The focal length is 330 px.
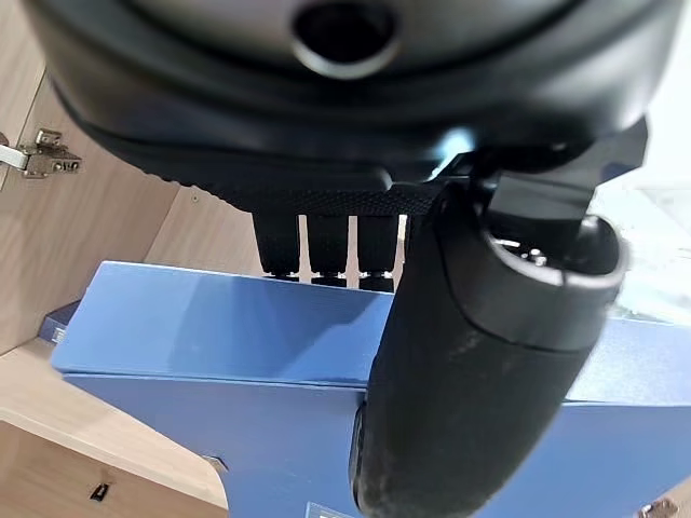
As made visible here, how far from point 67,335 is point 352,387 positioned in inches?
3.37

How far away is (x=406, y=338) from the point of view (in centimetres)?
6.7

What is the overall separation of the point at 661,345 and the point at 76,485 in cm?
76.0

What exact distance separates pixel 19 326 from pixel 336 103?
468 mm

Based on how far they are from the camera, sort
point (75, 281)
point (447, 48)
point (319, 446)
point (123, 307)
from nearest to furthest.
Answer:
point (447, 48)
point (123, 307)
point (319, 446)
point (75, 281)

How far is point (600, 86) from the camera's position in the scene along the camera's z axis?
0.142ft

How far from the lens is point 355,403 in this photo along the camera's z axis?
0.350 ft

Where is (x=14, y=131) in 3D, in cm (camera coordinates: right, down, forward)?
(-24.1, -9.8, 22.3)

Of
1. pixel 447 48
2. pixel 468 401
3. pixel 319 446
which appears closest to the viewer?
pixel 447 48

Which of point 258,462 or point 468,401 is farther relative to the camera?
point 258,462

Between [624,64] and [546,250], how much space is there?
29mm

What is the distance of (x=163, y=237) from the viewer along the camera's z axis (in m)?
0.56

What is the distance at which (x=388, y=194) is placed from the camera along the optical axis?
0.289 ft

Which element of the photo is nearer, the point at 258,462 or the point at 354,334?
the point at 354,334

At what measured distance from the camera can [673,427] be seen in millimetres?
127

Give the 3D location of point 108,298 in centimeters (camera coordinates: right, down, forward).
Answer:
(-7.9, 0.8, 10.3)

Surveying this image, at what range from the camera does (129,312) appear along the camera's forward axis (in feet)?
0.34

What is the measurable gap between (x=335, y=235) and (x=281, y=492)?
0.13 meters

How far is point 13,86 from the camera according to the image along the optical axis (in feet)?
0.69

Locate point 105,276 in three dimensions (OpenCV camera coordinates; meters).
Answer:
(-0.083, 0.002, 0.106)

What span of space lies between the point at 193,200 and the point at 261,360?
1.754 feet

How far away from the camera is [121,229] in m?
0.43
